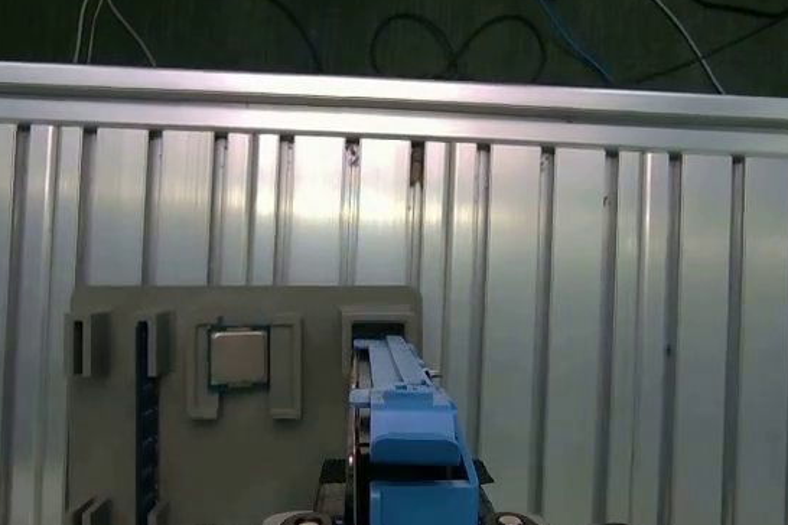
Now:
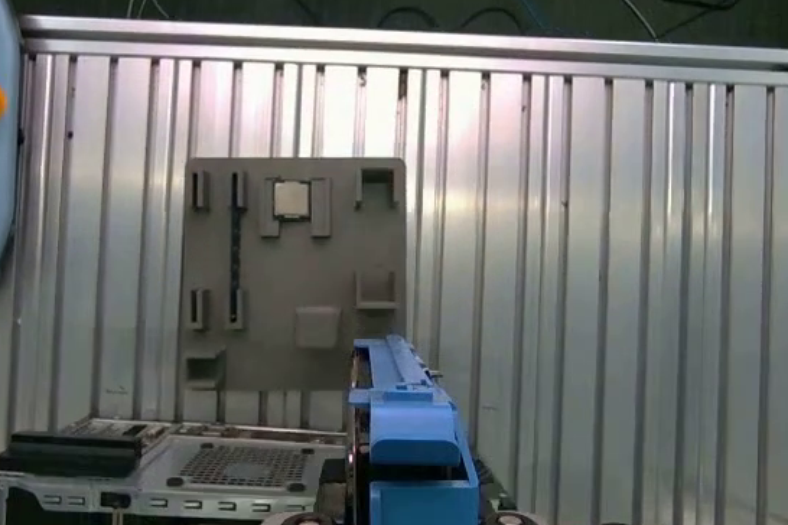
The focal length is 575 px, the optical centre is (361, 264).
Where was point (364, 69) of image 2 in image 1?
[356, 141]
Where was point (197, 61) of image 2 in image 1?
[90, 127]
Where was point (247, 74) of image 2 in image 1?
[170, 147]
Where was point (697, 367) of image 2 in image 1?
out of view
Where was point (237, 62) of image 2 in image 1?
[154, 129]
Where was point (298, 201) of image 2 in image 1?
[249, 360]
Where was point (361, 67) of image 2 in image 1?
[350, 137]
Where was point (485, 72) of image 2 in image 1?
[548, 144]
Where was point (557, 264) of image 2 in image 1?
[659, 448]
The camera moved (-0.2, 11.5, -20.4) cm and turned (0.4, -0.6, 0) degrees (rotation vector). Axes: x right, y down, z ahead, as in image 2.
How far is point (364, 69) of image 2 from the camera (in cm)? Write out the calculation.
Same point in image 1: (356, 141)
Lens distortion: small
Corrected for the turn = (356, 141) rotated by (-0.4, 0.6, 0) degrees = (362, 145)
Shift in y = 145 - 69 = 76 px
Pixels from centre = 145 - 264 = -119 px
Depth = (focal length * move down - pixels from centre * move ahead) / shift = (575 * 11.5 - (-119) * (-20.4)) / 76 = (6612.5 - 2427.6) / 76 = 4184.9 / 76 = 55.1 cm
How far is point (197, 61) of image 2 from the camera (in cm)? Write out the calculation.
Same point in image 1: (90, 127)
Lens distortion: small
Corrected for the turn = (90, 127) rotated by (-0.4, 0.6, 0) degrees = (98, 132)
Shift in x = 98 - 197 = -99 px
Pixels from centre = 98 - 361 = -263 px
Depth = (focal length * move right - pixels from centre * move ahead) / shift = (575 * (-0.2) - (-263) * (-20.4)) / (-99) = (-115 - 5365.2) / (-99) = -5480.2 / (-99) = 55.4 cm
